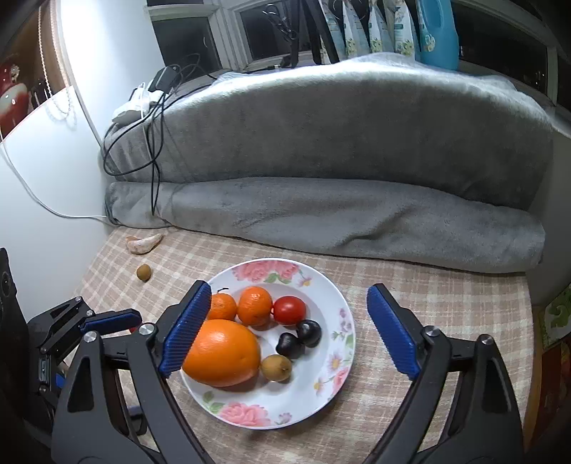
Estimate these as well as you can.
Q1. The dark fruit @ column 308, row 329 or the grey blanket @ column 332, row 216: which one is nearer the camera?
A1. The dark fruit.

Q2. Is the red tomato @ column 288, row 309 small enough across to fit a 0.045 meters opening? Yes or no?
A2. Yes.

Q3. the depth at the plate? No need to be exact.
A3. About 0.15 meters.

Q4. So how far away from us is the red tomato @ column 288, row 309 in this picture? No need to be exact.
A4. About 0.20 meters.

